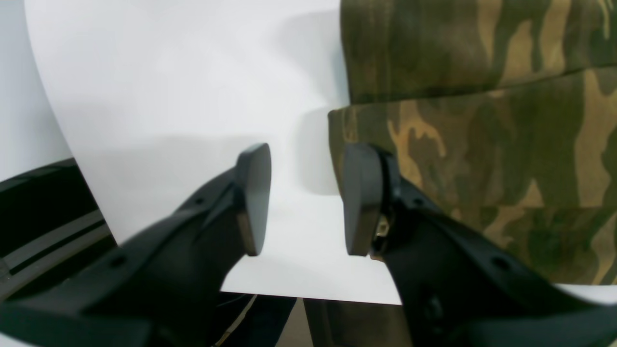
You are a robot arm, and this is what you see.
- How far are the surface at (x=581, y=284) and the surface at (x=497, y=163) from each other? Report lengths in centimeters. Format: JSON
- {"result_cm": 8.4}
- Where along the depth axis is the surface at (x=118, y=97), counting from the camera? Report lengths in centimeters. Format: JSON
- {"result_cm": 22.2}
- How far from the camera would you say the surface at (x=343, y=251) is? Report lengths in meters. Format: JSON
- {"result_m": 0.196}
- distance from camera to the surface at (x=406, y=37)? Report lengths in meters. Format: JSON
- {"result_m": 0.129}
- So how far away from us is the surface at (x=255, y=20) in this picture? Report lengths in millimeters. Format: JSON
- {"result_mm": 159}
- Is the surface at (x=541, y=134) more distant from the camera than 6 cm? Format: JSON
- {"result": true}
